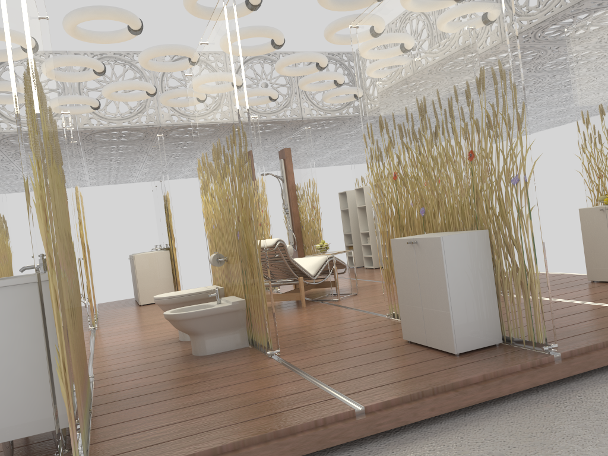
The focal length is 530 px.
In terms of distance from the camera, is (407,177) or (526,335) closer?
(526,335)

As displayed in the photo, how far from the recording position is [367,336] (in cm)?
402

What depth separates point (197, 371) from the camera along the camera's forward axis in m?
3.61

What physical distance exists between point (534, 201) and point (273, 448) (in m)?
1.96

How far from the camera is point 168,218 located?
814 cm

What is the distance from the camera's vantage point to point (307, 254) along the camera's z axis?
973 cm

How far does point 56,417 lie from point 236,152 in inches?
90.2

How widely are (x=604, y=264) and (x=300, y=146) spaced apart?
561 cm

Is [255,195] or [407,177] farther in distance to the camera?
[407,177]

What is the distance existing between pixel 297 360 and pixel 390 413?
1153 millimetres

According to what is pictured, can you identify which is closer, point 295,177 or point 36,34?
point 36,34

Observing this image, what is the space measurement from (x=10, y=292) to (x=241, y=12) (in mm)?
3681

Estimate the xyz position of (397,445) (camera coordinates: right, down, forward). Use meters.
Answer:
(0.43, 1.00, 2.43)

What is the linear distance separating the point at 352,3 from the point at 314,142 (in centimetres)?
679

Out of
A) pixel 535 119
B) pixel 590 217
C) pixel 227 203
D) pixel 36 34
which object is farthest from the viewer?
pixel 535 119

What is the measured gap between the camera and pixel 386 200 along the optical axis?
4410 mm

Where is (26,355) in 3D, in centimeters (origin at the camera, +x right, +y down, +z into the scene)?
(-123, 56, 233)

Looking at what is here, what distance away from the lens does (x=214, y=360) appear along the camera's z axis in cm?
386

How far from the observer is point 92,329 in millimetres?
6229

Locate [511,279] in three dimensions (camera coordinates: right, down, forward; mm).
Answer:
(1244, 312, 3157)

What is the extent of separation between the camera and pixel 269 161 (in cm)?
1439

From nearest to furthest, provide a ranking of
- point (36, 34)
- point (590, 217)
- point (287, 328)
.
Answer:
1. point (36, 34)
2. point (287, 328)
3. point (590, 217)

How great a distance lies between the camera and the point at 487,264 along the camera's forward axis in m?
3.27
